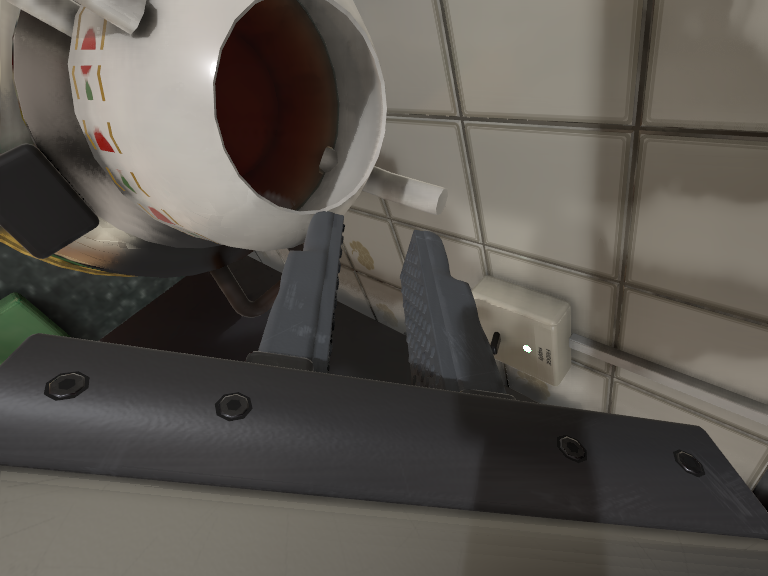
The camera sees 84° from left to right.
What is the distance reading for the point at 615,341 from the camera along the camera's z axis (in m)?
0.46

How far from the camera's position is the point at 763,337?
1.118ft

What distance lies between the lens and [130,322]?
3.412 ft

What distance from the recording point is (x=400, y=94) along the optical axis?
1.414ft

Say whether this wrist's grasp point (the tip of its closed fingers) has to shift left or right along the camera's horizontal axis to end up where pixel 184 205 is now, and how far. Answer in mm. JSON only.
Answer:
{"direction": "left", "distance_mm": 70}

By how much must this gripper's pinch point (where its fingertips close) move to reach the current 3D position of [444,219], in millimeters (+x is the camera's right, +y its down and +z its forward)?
(77, -68, 363)

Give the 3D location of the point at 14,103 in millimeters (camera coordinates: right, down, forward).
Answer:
(-161, -80, 186)

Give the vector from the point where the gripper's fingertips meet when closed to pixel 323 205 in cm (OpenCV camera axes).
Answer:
(-2.9, -2.9, 7.7)

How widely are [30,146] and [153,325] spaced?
3.016ft

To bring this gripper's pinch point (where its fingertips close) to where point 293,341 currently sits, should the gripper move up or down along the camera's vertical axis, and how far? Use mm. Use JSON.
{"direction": "down", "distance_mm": 26}

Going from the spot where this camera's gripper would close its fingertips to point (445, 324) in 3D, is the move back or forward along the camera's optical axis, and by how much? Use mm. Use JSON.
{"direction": "back", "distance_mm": 46}

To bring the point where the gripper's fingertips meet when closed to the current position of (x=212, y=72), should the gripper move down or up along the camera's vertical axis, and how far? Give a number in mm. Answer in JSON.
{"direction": "up", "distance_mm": 52}

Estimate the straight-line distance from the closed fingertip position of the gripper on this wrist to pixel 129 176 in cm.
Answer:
9.5

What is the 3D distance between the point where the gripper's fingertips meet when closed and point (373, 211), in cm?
46.9

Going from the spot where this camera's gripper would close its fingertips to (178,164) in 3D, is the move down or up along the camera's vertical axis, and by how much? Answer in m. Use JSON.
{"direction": "up", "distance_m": 0.027}

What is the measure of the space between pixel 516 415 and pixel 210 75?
131 millimetres

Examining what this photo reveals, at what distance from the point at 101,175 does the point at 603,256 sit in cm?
38.8

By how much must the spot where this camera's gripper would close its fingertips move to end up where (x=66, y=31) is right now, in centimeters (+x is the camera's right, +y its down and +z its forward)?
(-11.3, -7.9, 0.5)

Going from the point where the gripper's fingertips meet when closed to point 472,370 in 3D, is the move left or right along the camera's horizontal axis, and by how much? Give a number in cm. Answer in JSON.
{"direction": "right", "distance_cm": 2.3}

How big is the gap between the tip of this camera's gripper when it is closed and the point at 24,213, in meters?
0.16
